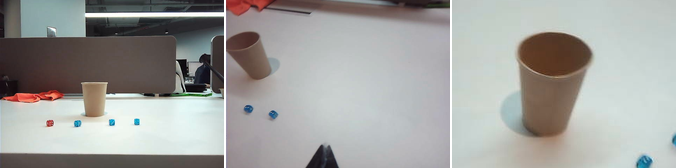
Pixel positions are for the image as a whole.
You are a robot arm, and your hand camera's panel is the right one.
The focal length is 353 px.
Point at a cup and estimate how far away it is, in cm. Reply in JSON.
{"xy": [553, 82], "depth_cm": 31.0}
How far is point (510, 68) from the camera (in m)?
0.46
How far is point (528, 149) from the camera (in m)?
0.36
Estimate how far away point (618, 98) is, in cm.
43.0
